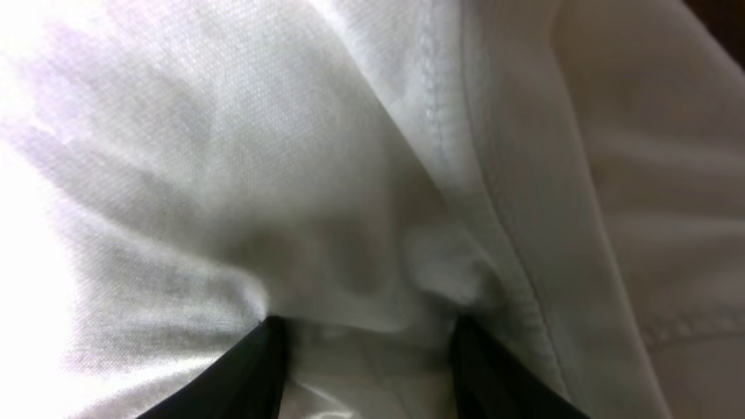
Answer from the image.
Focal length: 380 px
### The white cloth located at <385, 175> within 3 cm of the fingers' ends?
Nope.

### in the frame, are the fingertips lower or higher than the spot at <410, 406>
Higher.

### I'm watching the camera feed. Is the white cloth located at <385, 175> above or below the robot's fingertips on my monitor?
Above.

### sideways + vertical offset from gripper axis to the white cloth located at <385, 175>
Right by 0.4 cm, up by 4.2 cm.

